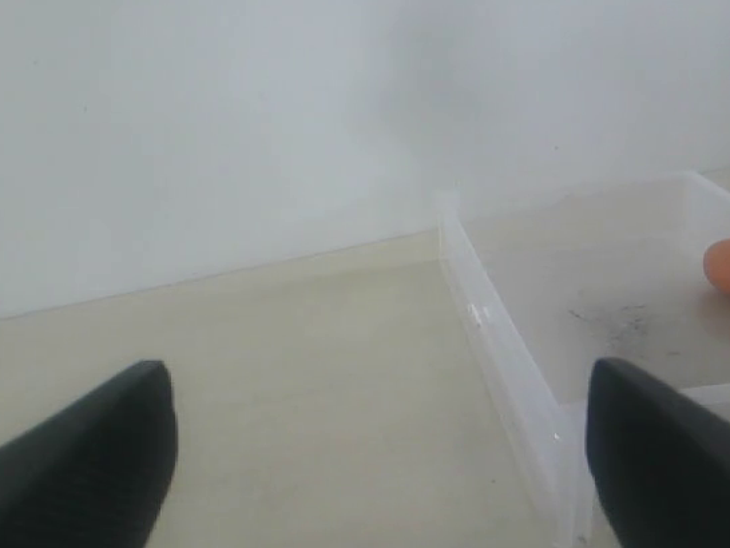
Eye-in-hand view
> Depth to the point at (x=18, y=72), please. Tell me briefly.
About 51.5 cm from the camera.
> Give me the range from the camera to the point at (x=226, y=203). Tell me briefly.
Depth: 60.3 cm.
> Estimate the distance from the camera to the point at (x=604, y=98). Tell me briefly.
It's roughly 62.9 cm from the lens.
> 80 cm — is the point at (x=306, y=214) closer than that to the camera?
Yep.
> What depth does the camera see the point at (x=27, y=207) at? Tell me briefly.
Depth: 56.8 cm.
> From the camera, how far is the point at (x=233, y=158)? Tell me briefly.
The depth is 58.3 cm.
